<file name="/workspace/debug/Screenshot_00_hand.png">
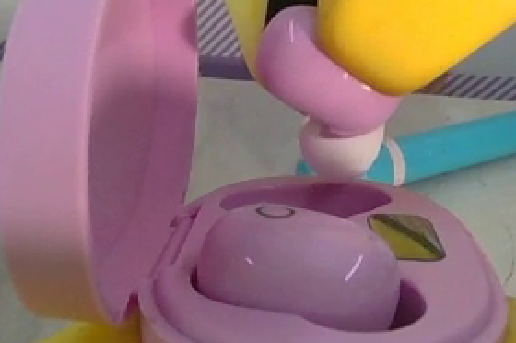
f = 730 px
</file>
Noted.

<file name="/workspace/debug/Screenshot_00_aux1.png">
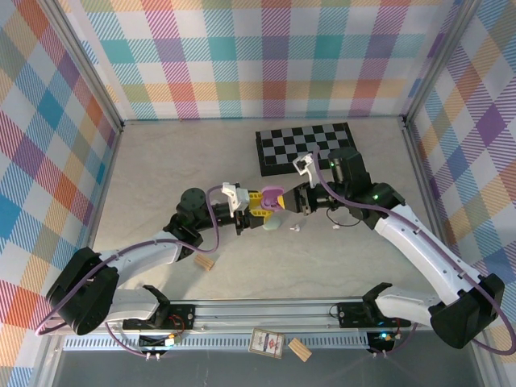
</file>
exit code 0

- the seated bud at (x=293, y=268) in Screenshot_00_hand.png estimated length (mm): 20
